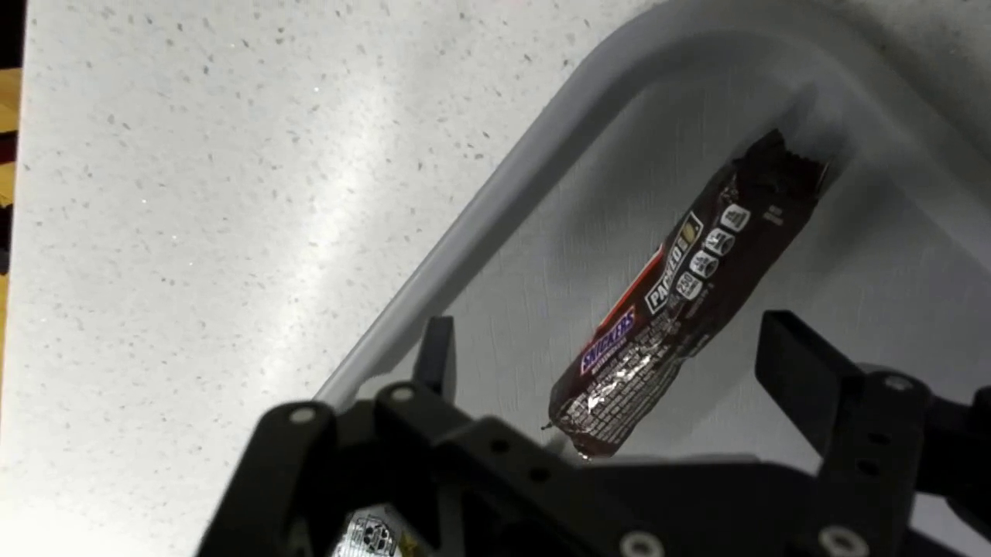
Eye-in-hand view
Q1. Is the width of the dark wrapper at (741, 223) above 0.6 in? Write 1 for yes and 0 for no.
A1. 1

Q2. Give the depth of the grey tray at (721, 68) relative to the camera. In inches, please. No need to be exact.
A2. 7 in

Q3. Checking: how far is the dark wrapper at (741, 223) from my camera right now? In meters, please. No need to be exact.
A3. 0.17 m

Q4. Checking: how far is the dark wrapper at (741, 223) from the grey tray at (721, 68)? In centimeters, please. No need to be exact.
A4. 5 cm

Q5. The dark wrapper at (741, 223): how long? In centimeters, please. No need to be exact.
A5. 13 cm

